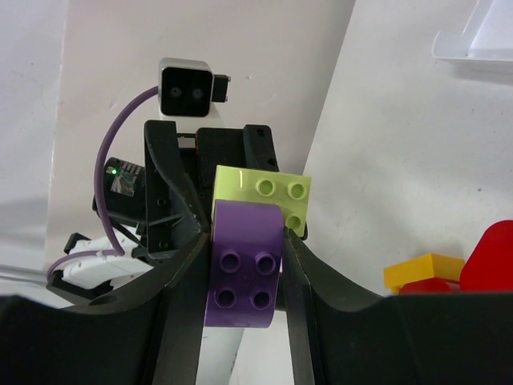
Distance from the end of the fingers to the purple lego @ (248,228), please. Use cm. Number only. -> 1.1
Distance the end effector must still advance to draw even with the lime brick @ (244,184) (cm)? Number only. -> 2.3
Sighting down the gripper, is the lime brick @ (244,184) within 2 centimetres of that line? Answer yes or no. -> Yes.
